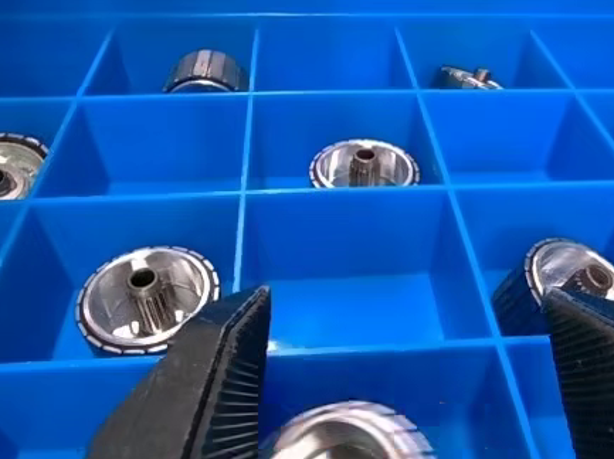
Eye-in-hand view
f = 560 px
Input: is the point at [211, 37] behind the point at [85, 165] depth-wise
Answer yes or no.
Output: Yes
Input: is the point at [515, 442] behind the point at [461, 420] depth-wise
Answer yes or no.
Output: No
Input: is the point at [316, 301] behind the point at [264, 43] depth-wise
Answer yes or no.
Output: No
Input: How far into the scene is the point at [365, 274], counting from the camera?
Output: About 16.1 centimeters from the camera.
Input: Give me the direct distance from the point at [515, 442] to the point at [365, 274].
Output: It comes to 6.8 centimeters.
